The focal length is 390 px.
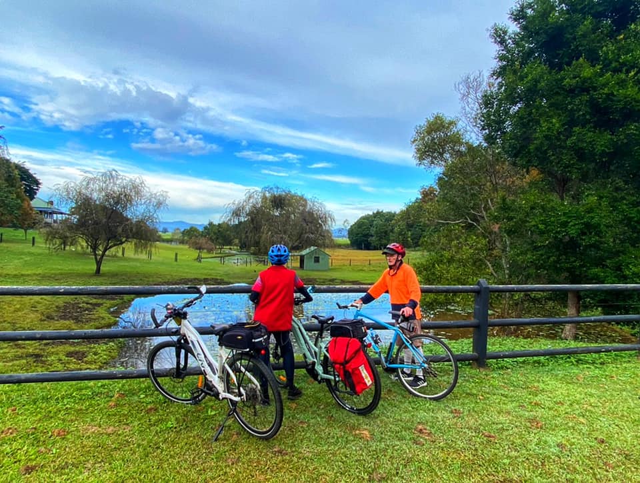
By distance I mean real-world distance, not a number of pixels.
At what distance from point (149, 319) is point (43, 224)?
60.9ft

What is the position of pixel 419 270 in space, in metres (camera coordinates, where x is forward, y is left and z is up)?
(17.17, -4.31, -1.26)

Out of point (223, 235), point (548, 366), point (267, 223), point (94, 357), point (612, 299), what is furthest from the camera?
point (223, 235)

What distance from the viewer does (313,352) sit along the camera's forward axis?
13.3ft

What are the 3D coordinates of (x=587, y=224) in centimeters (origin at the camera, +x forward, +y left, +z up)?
(1273, -862, 55)

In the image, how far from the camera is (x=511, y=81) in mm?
15391

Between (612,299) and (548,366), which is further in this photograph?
(612,299)

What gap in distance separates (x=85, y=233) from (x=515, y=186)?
26.2 metres

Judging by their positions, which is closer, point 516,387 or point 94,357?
point 516,387

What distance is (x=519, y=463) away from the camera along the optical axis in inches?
119

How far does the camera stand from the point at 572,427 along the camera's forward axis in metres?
3.63

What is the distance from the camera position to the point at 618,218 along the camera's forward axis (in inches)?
509

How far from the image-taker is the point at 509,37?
675 inches

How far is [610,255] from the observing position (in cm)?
1322

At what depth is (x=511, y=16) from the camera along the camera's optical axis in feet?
55.1

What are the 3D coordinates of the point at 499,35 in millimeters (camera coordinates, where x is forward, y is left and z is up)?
(17281, -7872, 9041)

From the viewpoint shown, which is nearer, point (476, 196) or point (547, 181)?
point (547, 181)

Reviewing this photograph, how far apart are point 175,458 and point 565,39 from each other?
18316mm

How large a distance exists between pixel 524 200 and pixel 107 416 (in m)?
15.2

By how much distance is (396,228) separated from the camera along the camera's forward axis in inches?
907

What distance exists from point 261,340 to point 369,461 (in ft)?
4.14

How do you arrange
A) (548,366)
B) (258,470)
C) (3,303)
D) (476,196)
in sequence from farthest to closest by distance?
(476,196) > (3,303) > (548,366) > (258,470)

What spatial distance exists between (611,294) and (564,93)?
23.6 feet
